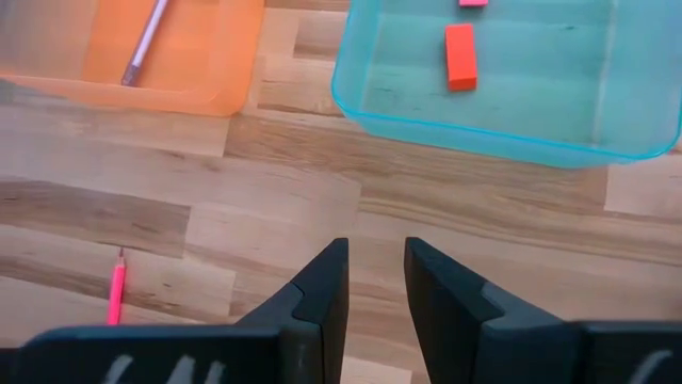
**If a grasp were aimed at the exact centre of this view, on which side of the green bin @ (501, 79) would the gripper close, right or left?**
left

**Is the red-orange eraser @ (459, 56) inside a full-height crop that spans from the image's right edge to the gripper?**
yes

